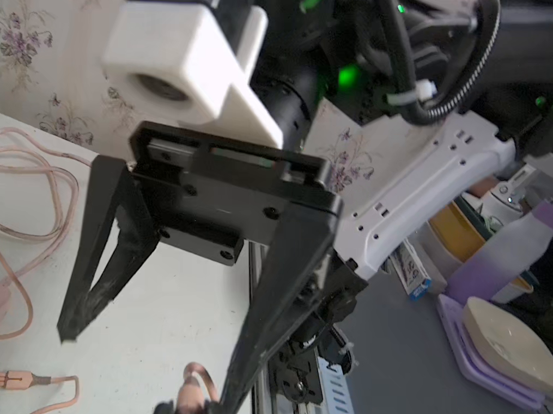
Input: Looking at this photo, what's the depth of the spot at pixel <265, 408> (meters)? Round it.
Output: The range from the camera to the spot at pixel <265, 408> is 0.43 m.
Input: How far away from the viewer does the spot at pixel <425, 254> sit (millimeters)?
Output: Seen from the camera, the spot at pixel <425, 254> lies at a depth of 892 mm.
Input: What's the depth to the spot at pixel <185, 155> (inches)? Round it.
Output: Along the camera's viewing axis, the spot at pixel <185, 155> is 7 in out.
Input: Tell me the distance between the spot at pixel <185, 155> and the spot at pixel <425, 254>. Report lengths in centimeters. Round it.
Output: Taking depth into account, the spot at pixel <185, 155> and the spot at pixel <425, 254> are 81 cm apart.
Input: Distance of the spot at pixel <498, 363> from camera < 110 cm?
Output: yes
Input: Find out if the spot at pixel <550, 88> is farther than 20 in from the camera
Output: no
